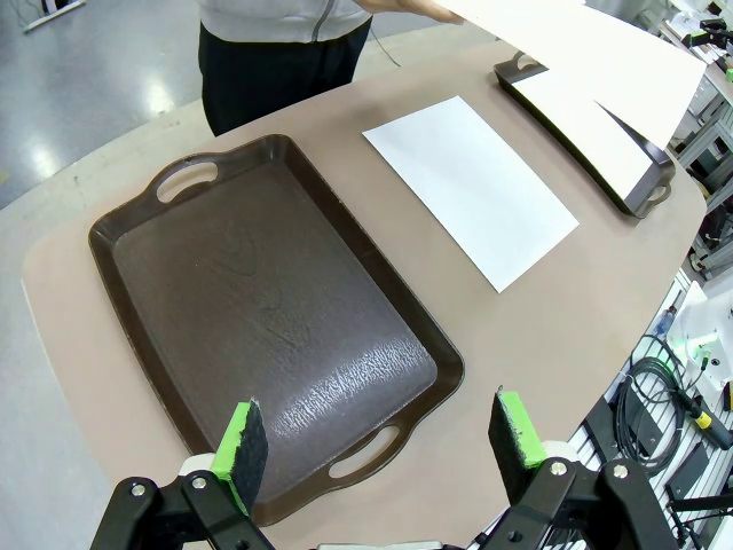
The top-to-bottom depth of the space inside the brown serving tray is 20 mm.
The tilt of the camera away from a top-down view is 26°.
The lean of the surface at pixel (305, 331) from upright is 89°.
